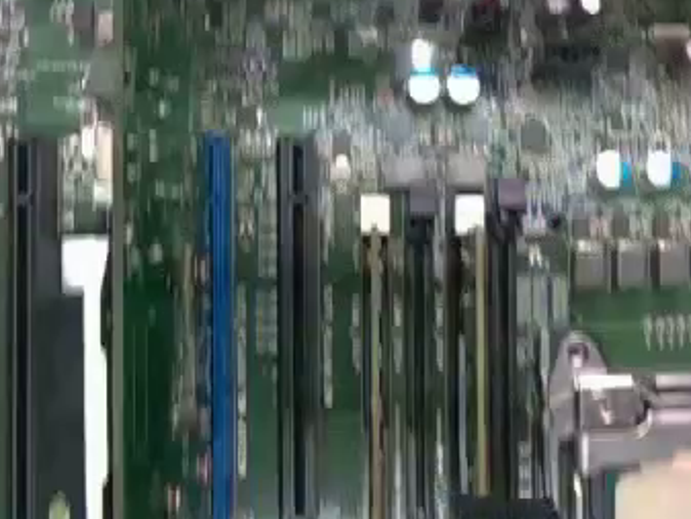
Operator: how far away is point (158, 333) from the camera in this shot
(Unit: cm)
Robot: ~14.8 cm
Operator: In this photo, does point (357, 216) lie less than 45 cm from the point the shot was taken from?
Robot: yes
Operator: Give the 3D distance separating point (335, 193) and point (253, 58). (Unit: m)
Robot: ~0.038 m
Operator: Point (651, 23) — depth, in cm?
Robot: ~19.4 cm
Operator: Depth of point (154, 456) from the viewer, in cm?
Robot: ~14.6 cm
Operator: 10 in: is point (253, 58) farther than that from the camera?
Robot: no
